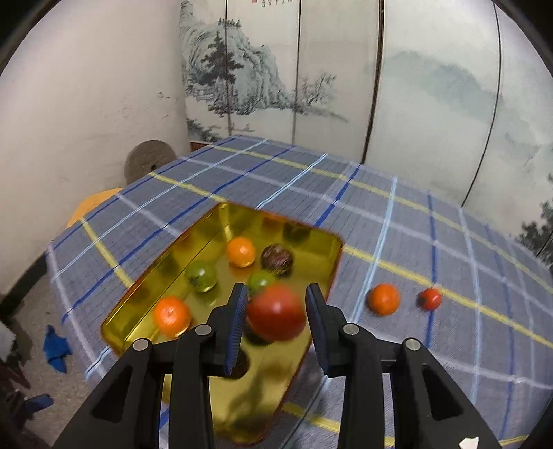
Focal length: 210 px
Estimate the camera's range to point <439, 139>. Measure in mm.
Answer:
Roughly 576 mm from the viewpoint.
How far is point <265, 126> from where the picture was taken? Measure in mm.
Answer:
1216 mm from the camera.
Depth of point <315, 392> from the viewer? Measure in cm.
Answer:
I'd estimate 15.7 cm.
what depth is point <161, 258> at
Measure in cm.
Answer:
The camera is 21.4 cm from point <161, 258>.
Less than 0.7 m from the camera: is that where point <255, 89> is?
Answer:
Nope.
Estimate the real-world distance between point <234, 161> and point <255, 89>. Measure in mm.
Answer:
approx 900 mm
